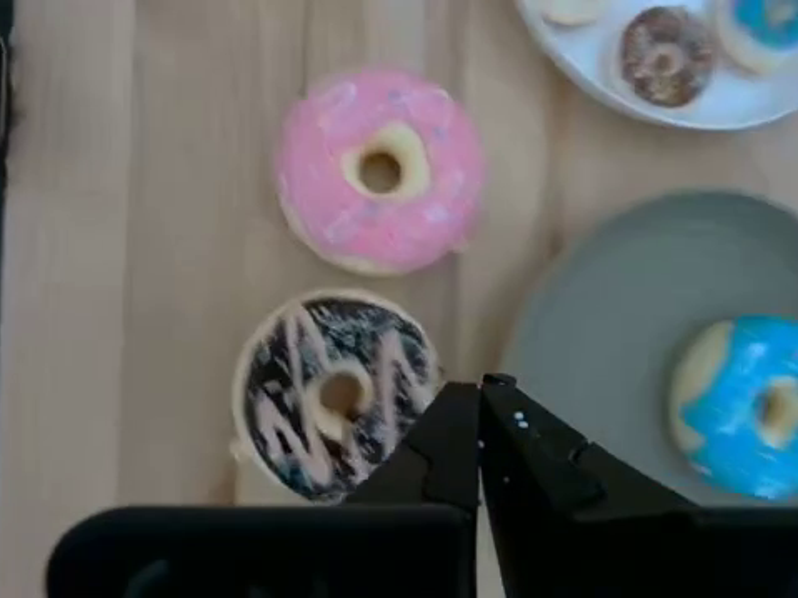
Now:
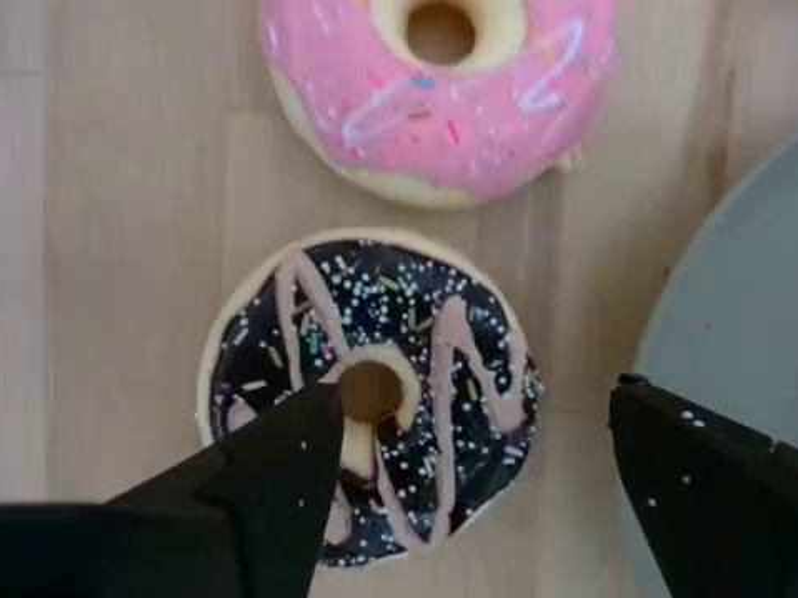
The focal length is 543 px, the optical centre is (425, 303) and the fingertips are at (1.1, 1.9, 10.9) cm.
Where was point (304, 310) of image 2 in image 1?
[303, 338]
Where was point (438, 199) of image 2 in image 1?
[382, 272]
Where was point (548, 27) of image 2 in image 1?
[443, 175]
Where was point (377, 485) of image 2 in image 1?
[347, 447]
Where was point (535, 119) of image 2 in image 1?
[437, 226]
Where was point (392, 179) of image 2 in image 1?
[354, 261]
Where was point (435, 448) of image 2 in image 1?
[382, 421]
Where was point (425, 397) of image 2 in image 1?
[376, 390]
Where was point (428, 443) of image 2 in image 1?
[378, 418]
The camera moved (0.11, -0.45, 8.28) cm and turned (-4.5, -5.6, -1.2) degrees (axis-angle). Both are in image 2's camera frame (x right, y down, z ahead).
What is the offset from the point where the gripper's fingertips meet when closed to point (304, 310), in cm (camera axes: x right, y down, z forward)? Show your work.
In image 1: (303, 338)
Lens distortion: small
Without the rotation = (303, 338) rotated by (4.5, 5.6, 1.2) degrees = (358, 293)
Shift in x = 358 - 304 = 54 px
Pixels from centre = 358 - 425 = -67 px
Depth = (focal length · move right - pixels from centre · move ahead) / shift = (543 · 0.11 - (-67) · 8.28) / 54 = (59.73 - (-554.76)) / 54 = 614.49 / 54 = 11.4 cm
Right of the camera = (x - centre x) · depth / focal length = (304 - 425) · 11.4 / 543 = -2.5 cm
Down from the camera = (y - centre y) · depth / focal length = (310 - 303) · 11.4 / 543 = 0.1 cm
From the fingertips = (right, down, depth) - fingertips = (-2.5, 0.1, 11.4) - (1.1, 1.9, 10.9) = (-3.6, -1.8, 0.5) cm
Between the fingers? maybe
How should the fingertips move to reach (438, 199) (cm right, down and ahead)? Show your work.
In image 1: (382, 272)
Lens distortion: small
Without the rotation = (382, 272) rotated by (4.5, 5.6, 1.2) degrees = (436, 229)
Shift in y = 229 - 199 = 30 px
Pixels from centre = 229 - 303 = -74 px
Depth = (focal length · move down - pixels from centre · move ahead) / shift = (543 · (-0.45) - (-74) · 8.28) / 30 = (-244.35 - (-612.72)) / 30 = 368.37 / 30 = 12.3 cm
Right of the camera = (x - centre x) · depth / focal length = (438 - 425) · 12.3 / 543 = 0.3 cm
Down from the camera = (y - centre y) · depth / focal length = (199 - 303) · 12.3 / 543 = -2.4 cm
From the fingertips = (right, down, depth) - fingertips = (0.3, -2.4, 12.3) - (1.1, 1.9, 10.9) = (-0.8, -4.3, 1.4) cm
Between the fingers? no
